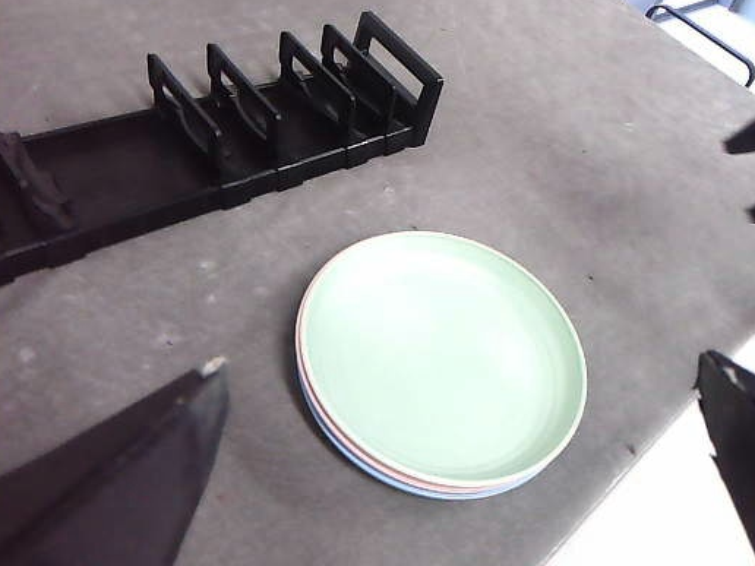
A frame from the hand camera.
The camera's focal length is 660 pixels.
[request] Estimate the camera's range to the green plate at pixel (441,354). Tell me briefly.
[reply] The estimated depth of the green plate at pixel (441,354) from the camera is 0.490 meters.
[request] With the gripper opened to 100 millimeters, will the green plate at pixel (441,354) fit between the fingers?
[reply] no
